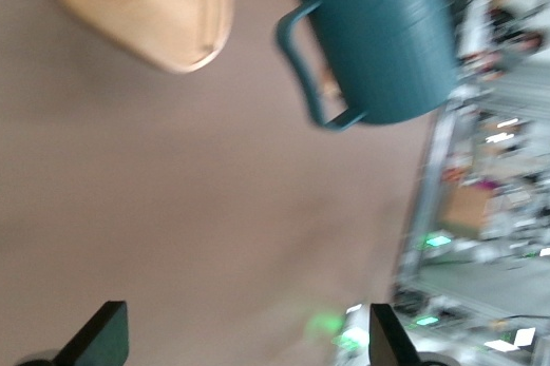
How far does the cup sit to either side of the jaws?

right by 2.5 inches

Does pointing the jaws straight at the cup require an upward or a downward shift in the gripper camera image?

up

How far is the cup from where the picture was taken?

8.7 inches

